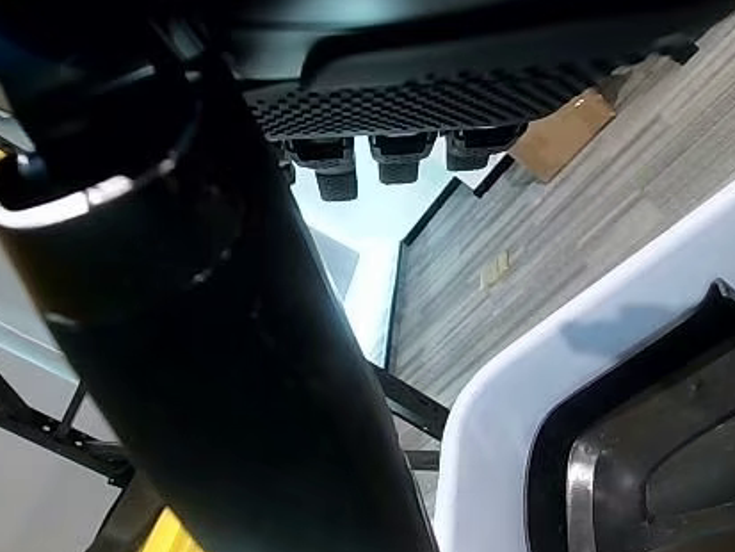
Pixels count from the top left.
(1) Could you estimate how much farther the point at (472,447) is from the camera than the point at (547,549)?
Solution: That's about 4.6cm.
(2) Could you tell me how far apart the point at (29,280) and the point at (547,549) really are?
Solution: I get 31.0cm.
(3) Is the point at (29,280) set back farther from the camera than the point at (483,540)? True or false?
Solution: false
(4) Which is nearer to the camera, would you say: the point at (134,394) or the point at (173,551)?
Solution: The nearer one is the point at (134,394).
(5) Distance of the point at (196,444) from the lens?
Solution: 5.2cm.
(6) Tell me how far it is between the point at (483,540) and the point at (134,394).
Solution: About 29.3cm, straight-line.
